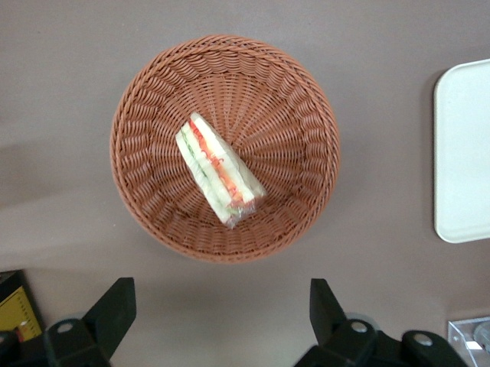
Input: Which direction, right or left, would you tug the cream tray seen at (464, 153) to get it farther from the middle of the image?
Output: right
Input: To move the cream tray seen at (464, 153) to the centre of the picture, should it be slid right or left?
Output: left
